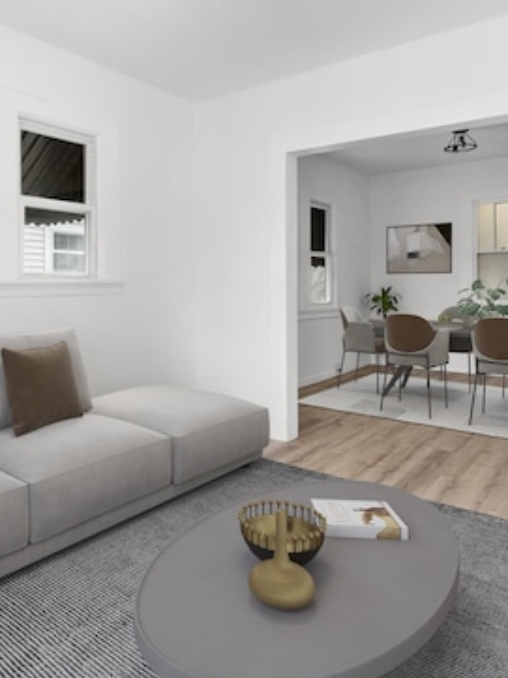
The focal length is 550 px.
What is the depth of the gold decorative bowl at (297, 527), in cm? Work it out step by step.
Edge pixels: (239, 527), (326, 527)
Physical size ≈ 24.5 cm
Apparent size = 326 - 239 = 87 px
Depth = focal length * physical size / apparent size = 550 * 24.5 / 87 = 154.9 cm
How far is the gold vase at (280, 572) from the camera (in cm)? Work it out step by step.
Edge pixels: (274, 514), (311, 603)
Physical size ≈ 24.9 cm
Apparent size = sqrt((311 - 274)^2 + (603 - 514)^2) = 96 px
Depth = focal length * physical size / apparent size = 550 * 24.9 / 96 = 142.7 cm
